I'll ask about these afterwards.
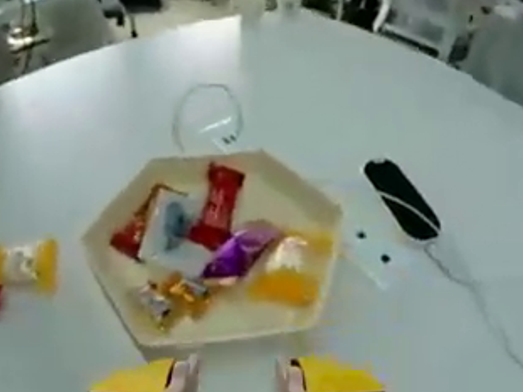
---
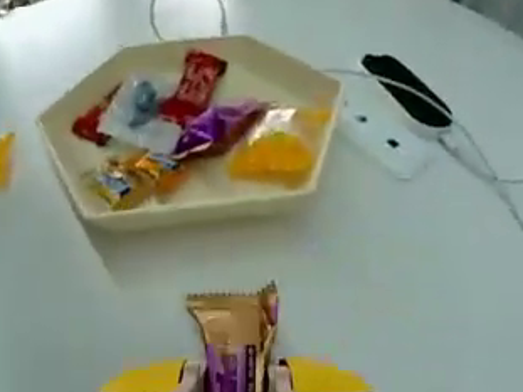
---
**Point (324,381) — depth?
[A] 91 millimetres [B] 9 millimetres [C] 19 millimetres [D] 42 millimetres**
[A]

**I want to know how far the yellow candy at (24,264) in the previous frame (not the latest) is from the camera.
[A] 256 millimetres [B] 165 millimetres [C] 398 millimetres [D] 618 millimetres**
[A]

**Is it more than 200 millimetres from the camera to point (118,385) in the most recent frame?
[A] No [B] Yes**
[A]

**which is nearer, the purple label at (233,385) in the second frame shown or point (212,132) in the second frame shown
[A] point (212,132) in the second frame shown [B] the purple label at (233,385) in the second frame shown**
[B]

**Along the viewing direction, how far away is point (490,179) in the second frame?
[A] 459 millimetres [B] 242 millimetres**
[B]

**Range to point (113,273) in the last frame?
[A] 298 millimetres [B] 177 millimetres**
[B]

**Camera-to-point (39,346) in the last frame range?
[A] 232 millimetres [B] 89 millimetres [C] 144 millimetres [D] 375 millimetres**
[C]

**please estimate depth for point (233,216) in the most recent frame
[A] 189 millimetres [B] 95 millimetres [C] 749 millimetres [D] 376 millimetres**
[A]

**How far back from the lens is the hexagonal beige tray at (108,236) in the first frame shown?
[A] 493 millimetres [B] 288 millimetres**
[B]

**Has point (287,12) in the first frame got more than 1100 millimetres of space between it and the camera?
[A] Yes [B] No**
[B]

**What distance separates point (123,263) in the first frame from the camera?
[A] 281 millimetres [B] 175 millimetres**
[A]

